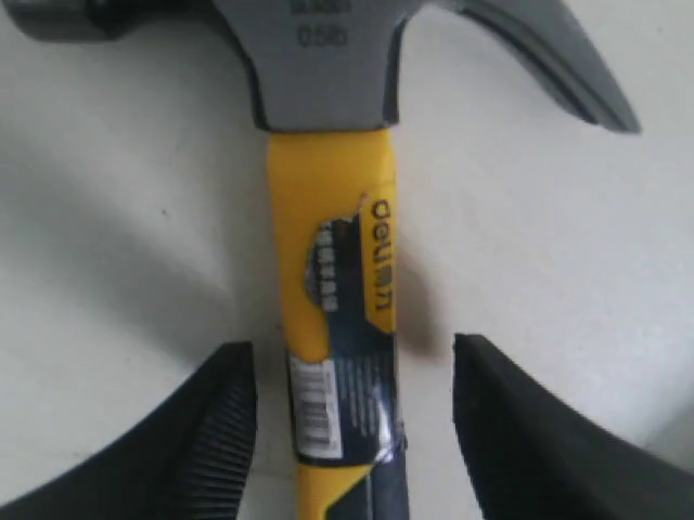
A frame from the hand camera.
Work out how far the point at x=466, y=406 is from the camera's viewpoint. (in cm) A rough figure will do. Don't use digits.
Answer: eleven centimetres
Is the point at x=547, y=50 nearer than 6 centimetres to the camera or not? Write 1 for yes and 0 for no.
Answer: 0
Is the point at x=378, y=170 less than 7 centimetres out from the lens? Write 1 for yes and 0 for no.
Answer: 0
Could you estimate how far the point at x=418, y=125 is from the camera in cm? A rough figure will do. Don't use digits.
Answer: twelve centimetres
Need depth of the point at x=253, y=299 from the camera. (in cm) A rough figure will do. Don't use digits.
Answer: thirteen centimetres
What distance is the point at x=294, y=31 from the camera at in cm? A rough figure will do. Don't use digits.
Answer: eight centimetres
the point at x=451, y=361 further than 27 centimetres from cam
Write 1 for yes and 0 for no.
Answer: 0
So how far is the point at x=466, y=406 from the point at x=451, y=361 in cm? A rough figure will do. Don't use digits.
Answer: three centimetres
